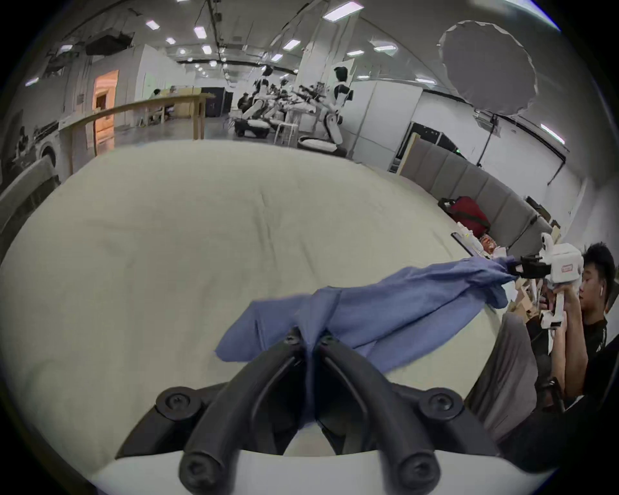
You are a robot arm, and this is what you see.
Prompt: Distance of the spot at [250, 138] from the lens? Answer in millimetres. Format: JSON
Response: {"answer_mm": 3028}

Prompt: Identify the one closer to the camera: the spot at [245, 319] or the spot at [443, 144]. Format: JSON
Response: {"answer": "spot at [245, 319]"}

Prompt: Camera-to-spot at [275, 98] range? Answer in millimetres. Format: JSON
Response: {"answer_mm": 2728}

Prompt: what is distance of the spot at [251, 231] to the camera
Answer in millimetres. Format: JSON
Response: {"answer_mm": 281}

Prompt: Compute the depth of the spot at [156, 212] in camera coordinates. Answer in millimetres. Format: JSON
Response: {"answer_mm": 251}

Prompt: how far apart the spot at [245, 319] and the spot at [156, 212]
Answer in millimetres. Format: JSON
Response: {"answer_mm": 267}

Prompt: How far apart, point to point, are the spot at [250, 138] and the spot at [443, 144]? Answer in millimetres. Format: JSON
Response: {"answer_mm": 4246}

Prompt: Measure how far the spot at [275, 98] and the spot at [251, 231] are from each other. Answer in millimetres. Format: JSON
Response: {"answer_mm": 3805}

